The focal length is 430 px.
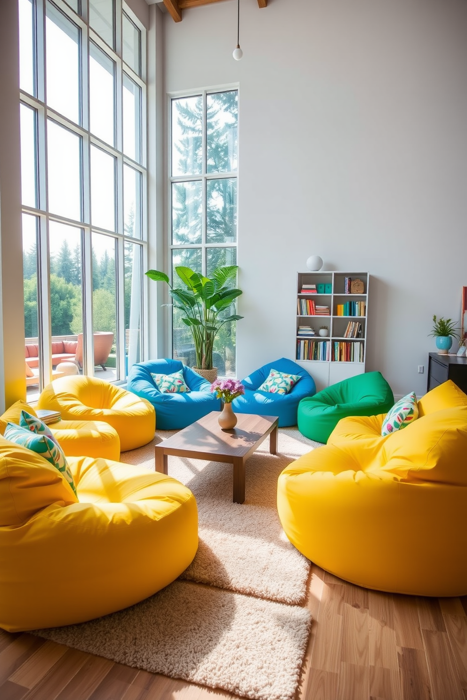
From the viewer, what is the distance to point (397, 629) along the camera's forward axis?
1.90 m

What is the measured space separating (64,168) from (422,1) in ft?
16.0

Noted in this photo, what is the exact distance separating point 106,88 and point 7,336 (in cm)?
371

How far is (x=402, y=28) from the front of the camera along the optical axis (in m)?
5.52

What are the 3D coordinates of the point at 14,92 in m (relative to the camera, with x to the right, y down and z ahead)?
(-1.94, -2.28, 3.84)

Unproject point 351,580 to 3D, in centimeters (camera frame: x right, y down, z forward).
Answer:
(60, 117, 219)

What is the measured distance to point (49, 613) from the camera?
1.80m

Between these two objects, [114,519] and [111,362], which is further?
[111,362]

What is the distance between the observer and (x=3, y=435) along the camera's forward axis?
2539mm

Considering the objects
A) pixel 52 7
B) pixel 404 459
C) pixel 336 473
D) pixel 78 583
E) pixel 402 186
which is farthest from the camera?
pixel 402 186

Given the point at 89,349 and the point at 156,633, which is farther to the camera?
the point at 89,349

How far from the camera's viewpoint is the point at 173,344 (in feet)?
22.8

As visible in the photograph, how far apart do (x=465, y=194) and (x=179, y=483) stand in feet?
16.9

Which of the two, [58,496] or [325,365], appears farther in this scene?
[325,365]

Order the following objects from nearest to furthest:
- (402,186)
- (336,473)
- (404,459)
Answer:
(404,459), (336,473), (402,186)

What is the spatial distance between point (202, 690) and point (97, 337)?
440cm

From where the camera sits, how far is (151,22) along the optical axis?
20.8 feet

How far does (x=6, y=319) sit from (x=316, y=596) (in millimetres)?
3307

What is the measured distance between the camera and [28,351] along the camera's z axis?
4336 mm

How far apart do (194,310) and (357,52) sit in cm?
407

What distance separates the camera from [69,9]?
4723 mm

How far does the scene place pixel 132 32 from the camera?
615 centimetres

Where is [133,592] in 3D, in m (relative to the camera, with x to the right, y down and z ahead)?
(-0.45, 1.09, 1.94)
